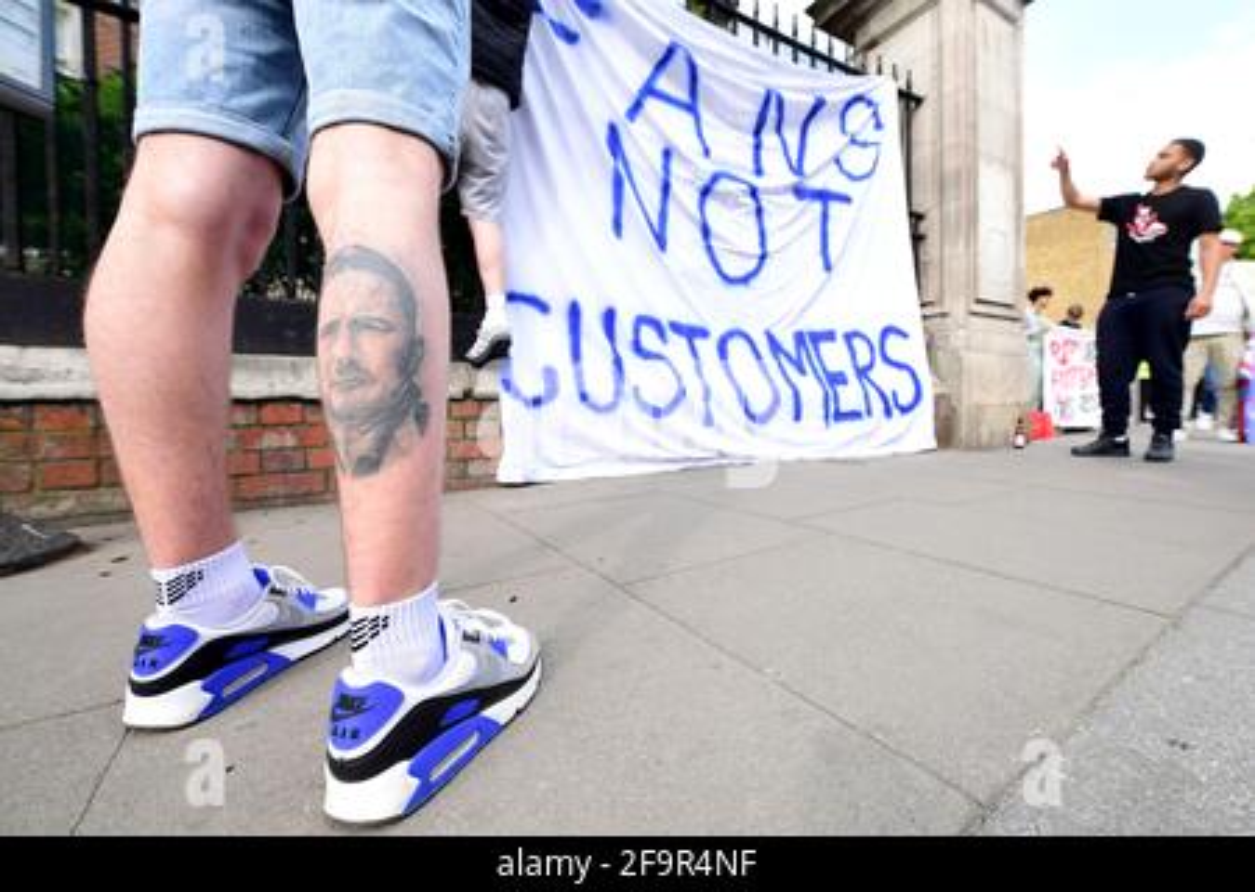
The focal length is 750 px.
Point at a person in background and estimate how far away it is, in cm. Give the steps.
Position in the image: (1150, 291)
Opposite edges: (1125, 455), (1169, 143)
Size in the image = sqrt((1169 - 1125)**2 + (455 - 143)**2) = 315 px
Physical size ~ 173.3 cm
Distance = focal length * physical size / size in the image = 750 * 173.3 / 315 = 412.6 cm
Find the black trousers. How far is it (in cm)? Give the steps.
Position in the image: (1139, 344)
Opposite edges: (1122, 436), (1155, 288)
Size in the image = sqrt((1155 - 1122)**2 + (436 - 288)**2) = 152 px
Physical size ~ 84.7 cm
Distance = focal length * physical size / size in the image = 750 * 84.7 / 152 = 417.9 cm
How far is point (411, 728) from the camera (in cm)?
95.5
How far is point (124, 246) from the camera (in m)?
1.09
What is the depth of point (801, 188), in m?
4.04
